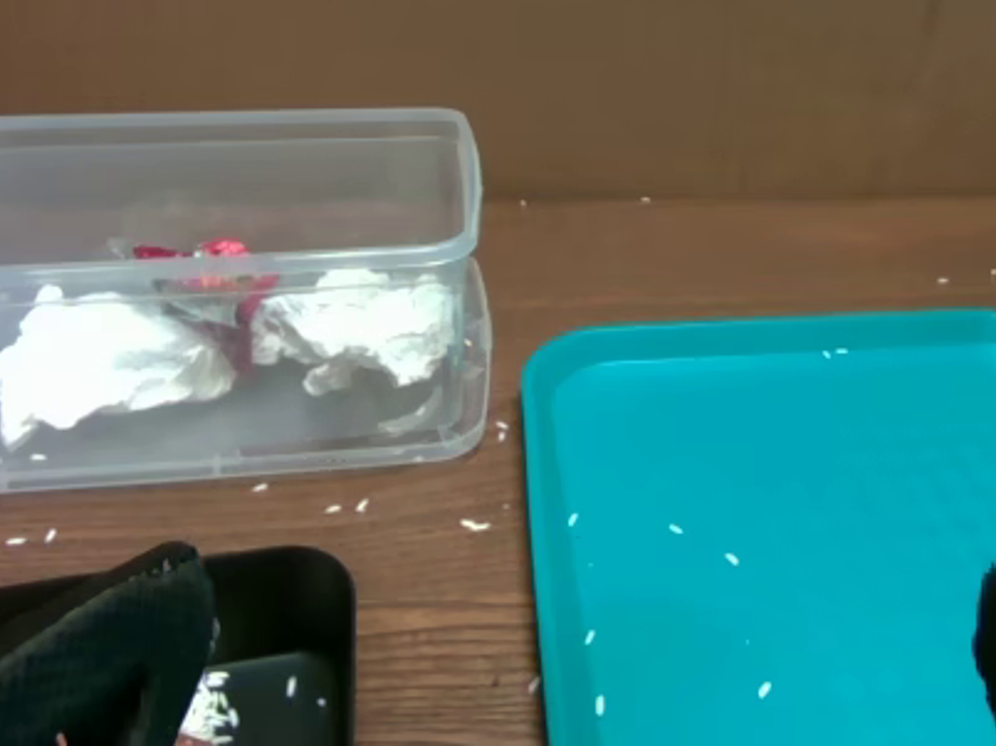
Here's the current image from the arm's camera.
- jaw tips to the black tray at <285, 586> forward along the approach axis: 119 mm
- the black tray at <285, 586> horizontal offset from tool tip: left 100 mm
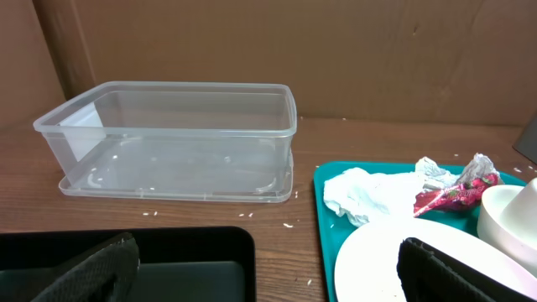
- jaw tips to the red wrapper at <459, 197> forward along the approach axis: 195 mm
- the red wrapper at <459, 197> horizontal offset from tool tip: right 227 mm
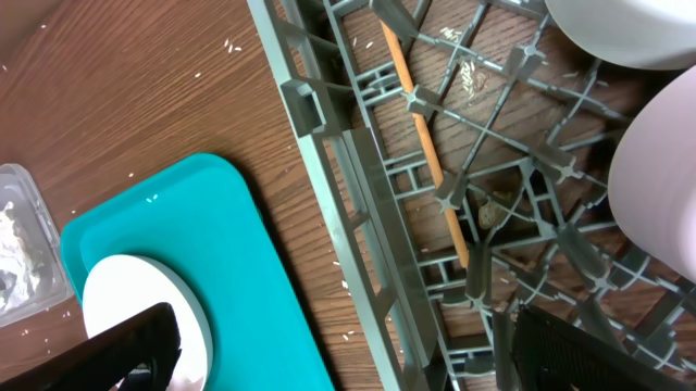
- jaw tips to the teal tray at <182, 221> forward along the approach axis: 244 mm
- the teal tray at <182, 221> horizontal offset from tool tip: left 169 mm
